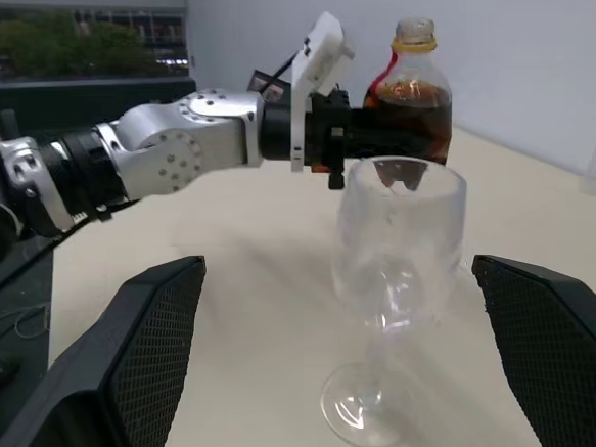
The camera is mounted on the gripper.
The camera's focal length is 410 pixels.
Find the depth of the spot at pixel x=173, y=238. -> Roughly 476 mm from the viewpoint.
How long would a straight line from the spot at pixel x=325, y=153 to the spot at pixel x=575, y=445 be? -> It comes to 273 mm.
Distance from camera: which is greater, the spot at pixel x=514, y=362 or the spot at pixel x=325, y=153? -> The spot at pixel x=325, y=153 lies farther out.
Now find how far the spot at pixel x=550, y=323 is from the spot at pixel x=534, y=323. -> 5 mm or so.
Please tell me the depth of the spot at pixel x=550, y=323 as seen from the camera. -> Approximately 73 mm.
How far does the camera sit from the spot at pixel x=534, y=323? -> Somewhere near 78 mm.
